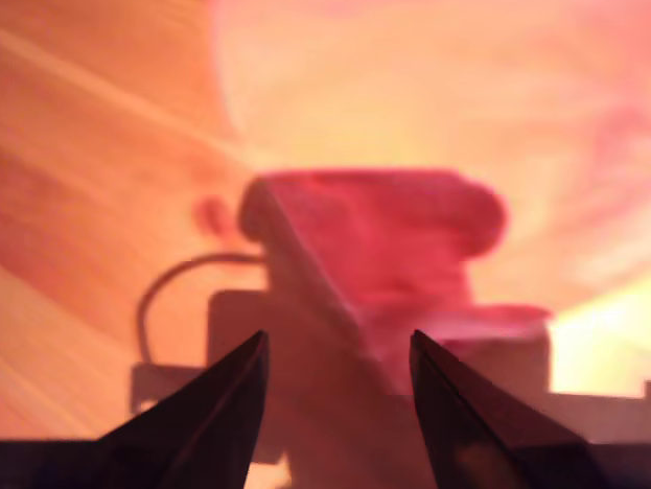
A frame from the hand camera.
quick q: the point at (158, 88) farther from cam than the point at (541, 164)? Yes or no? Yes.
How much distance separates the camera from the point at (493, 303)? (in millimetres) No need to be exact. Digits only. 162
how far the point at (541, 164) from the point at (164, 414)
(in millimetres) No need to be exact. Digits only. 140
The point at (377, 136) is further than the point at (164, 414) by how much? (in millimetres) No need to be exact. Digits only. 89
